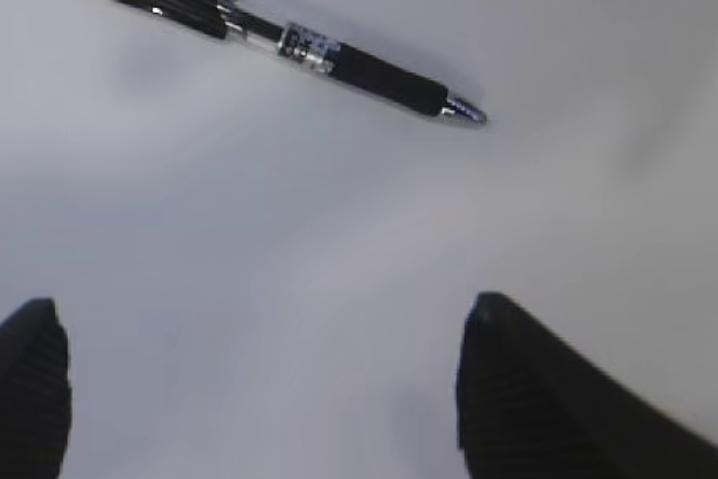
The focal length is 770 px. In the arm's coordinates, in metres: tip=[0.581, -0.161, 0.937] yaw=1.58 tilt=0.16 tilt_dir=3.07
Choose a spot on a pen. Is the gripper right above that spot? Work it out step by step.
Pen: at (273, 40)
Where the gripper would land: (246, 117)
Gap right in the picture ≈ 0.008 m
Gap up in the picture ≈ 0.027 m
Picture right, in the arm's axes = (cos(yaw), sin(yaw)) = (cos(1.58), sin(1.58)) = (-0.009, 1.000)
Picture up, in the arm's axes = (-sin(yaw), cos(yaw)) = (-1.000, -0.009)
Move = gap right * picture right + gap up * picture up = 0.008 * (-0.009, 1.000) + 0.027 * (-1.000, -0.009) = (-0.027, 0.008) m
Target = tip + move = (0.581, -0.161) + (-0.027, 0.008) = (0.554, -0.153) m
Length of the move = sqrt((-0.027)^2 + 0.008^2) = 0.028 m
Lined up (within 0.02 m)? 0.028 >= 0.02, so no
